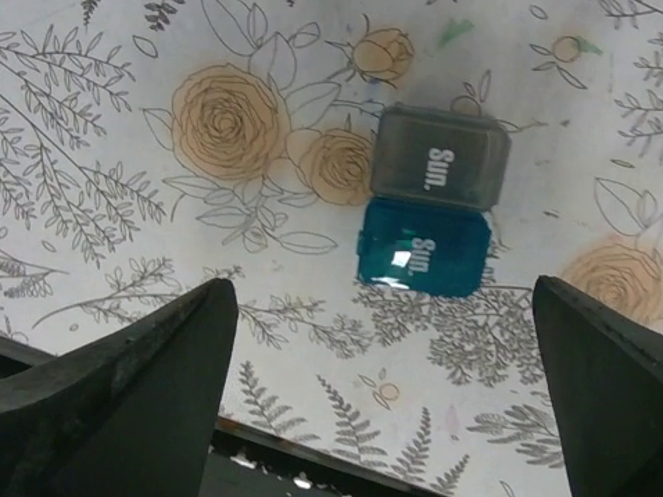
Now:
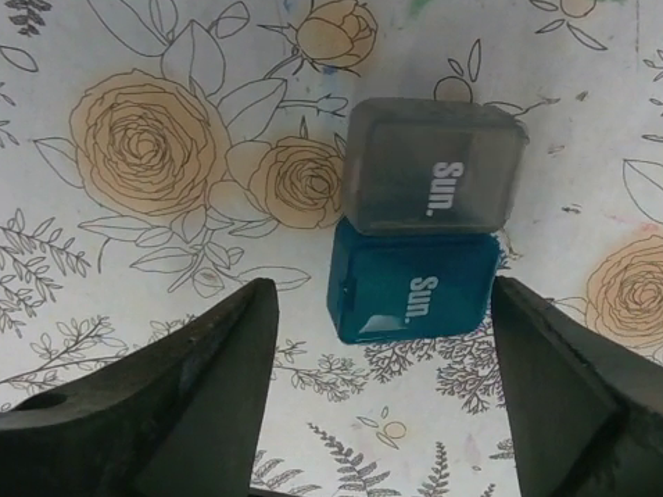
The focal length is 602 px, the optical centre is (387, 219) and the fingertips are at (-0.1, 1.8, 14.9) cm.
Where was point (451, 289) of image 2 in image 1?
[447, 256]
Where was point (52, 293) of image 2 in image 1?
[131, 234]
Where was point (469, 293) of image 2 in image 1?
[463, 263]
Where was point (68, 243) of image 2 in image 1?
[152, 194]
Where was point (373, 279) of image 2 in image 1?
[384, 234]
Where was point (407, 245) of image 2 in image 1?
[411, 210]
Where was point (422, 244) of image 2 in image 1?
[424, 212]
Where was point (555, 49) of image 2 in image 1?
[546, 84]
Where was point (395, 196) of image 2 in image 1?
[402, 172]
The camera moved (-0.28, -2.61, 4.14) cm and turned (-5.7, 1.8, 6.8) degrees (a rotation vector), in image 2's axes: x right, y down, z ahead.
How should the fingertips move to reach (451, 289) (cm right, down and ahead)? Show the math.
In image 1: (447, 256)
Lens distortion: small
Without the rotation = (447, 256) rotated by (5.7, -1.8, -6.8) degrees = (428, 190)
Disparity in y = 190 - 289 = -99 px
Pixels from centre = 190 - 219 = -29 px
Depth = (focal length · move down - pixels from centre · move ahead) / disparity = (602 · (-2.61) - (-29) · 4.14) / (-99) = (-1571.22 - (-120.06)) / (-99) = -1451.16 / (-99) = 14.7 cm
Right of the camera = (x - centre x) · depth / focal length = (451 - 387) · 14.7 / 602 = 1.6 cm
Down from the camera = (y - centre y) · depth / focal length = (289 - 219) · 14.7 / 602 = 1.7 cm
From the fingertips = (right, down, depth) - fingertips = (1.6, 1.7, 14.7) - (-0.1, 1.8, 14.9) = (1.7, -0.1, -0.2) cm
Between the fingers? yes
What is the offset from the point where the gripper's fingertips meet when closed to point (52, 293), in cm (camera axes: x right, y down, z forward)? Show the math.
In image 1: (131, 234)
Lens distortion: small
Without the rotation = (131, 234) rotated by (5.7, -1.8, -6.8) degrees = (108, 206)
Disparity in y = 206 - 293 = -87 px
Pixels from centre = 206 - 219 = -13 px
Depth = (focal length · move down - pixels from centre · move ahead) / disparity = (602 · (-2.61) - (-13) · 4.14) / (-87) = (-1571.22 - (-53.82)) / (-87) = -1517.4 / (-87) = 17.4 cm
Right of the camera = (x - centre x) · depth / focal length = (52 - 387) · 17.4 / 602 = -9.7 cm
Down from the camera = (y - centre y) · depth / focal length = (293 - 219) · 17.4 / 602 = 2.1 cm
From the fingertips = (right, down, depth) - fingertips = (-9.7, 2.1, 17.4) - (-0.1, 1.8, 14.9) = (-9.6, 0.3, 2.5) cm
Between the fingers? no
